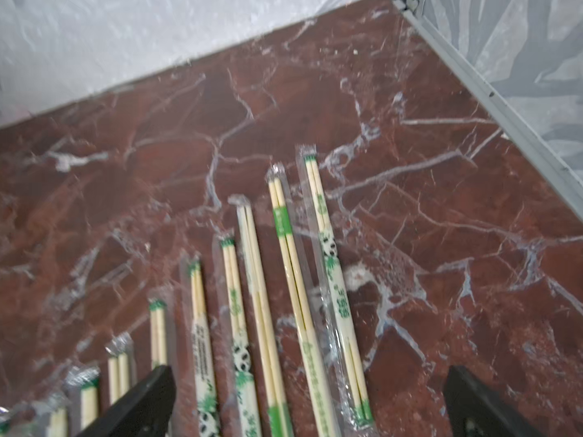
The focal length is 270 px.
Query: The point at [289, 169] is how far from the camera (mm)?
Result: around 268 mm
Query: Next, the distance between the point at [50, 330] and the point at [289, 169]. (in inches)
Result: around 9.4 in
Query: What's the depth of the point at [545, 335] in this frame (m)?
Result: around 0.172 m
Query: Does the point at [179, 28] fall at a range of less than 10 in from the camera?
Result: no
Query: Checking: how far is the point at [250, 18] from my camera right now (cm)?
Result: around 39.0 cm
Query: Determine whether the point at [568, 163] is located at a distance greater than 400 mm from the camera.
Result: no
